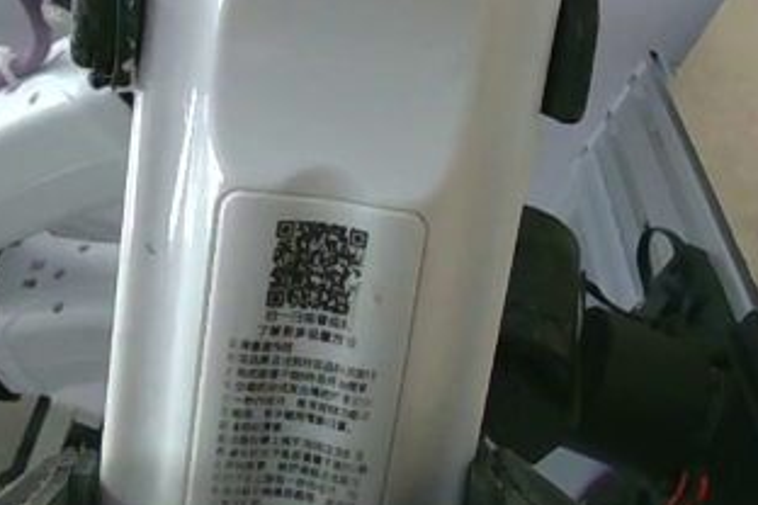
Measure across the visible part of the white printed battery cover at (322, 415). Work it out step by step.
Real size: about 2.3 cm
Endpoints: (200, 397), (393, 426)
Size in pixels = sqrt((393 - 200)^2 + (426 - 397)^2) = 195 px
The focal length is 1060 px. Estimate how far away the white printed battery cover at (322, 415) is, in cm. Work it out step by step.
Distance from the camera = focal length * real size / size in pixels = 1060 * 2.3 / 195 = 12.5 cm
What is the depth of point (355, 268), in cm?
11.9
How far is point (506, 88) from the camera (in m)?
0.117
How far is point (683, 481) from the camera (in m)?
0.442
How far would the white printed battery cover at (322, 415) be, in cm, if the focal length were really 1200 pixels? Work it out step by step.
Distance from the camera = focal length * real size / size in pixels = 1200 * 2.3 / 195 = 14.2 cm
